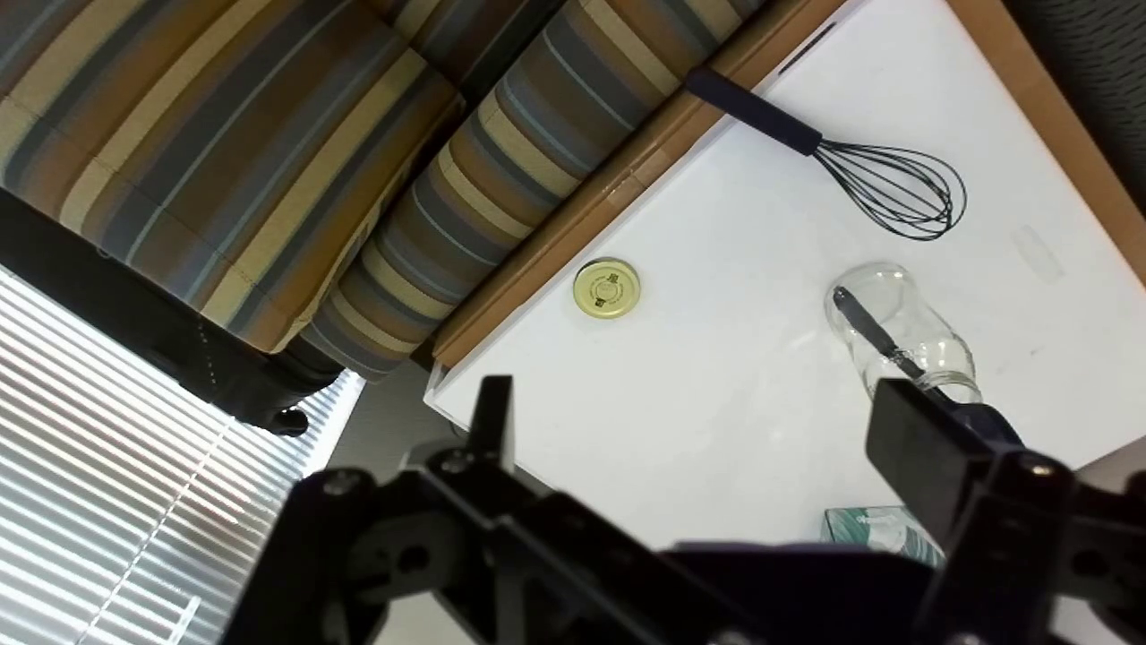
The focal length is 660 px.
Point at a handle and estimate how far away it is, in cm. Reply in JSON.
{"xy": [705, 83], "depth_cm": 54.0}
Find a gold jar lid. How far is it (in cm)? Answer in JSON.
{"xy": [606, 285], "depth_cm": 65.3}
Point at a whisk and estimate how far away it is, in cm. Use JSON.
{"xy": [905, 186], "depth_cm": 59.1}
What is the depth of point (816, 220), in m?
0.61
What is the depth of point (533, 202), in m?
0.68
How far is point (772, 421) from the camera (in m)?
0.75
